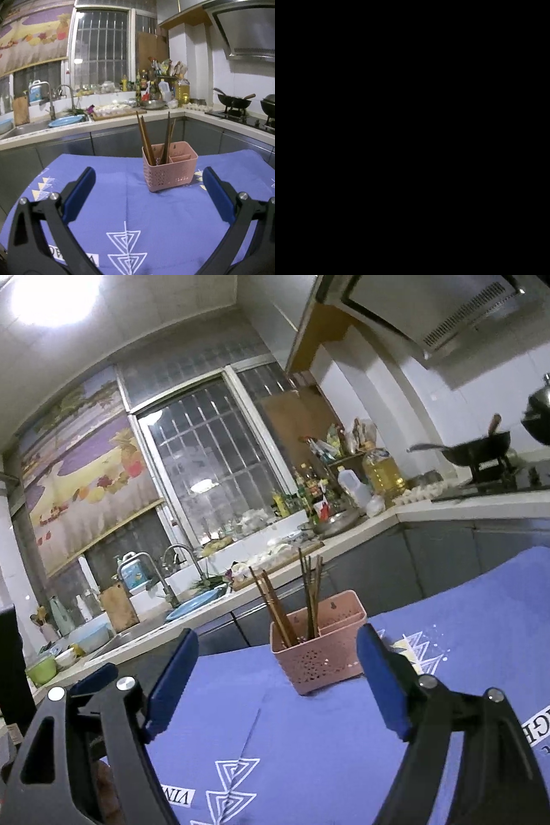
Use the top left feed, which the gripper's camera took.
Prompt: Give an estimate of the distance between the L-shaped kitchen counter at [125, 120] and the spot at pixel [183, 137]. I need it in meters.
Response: I'd say 0.567 m.

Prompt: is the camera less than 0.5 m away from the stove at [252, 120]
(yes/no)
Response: no

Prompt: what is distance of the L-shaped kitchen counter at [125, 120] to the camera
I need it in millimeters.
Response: The L-shaped kitchen counter at [125, 120] sits about 833 mm away.

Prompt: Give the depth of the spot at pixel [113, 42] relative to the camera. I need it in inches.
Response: Looks like 50.4 in.

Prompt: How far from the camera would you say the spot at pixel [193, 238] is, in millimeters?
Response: Maybe 219 mm.

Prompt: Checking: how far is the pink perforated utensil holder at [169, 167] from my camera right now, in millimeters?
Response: Roughly 358 mm.

